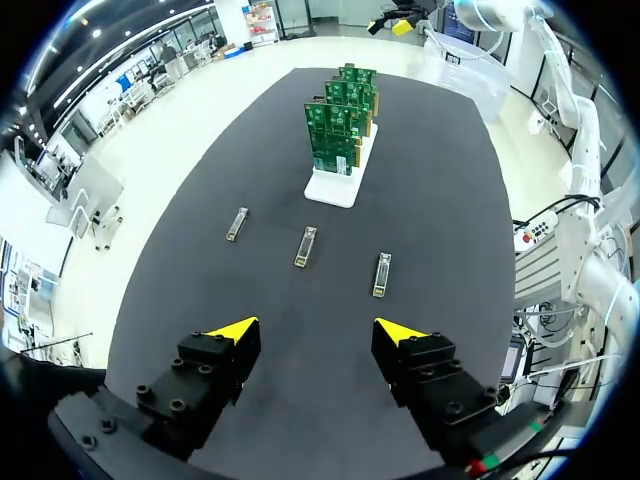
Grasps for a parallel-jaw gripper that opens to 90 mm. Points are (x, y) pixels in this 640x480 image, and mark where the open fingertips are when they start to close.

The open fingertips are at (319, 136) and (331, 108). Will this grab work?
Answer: Yes

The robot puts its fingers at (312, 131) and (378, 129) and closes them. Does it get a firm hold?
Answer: No

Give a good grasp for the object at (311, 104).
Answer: [[296, 128], [369, 124]]

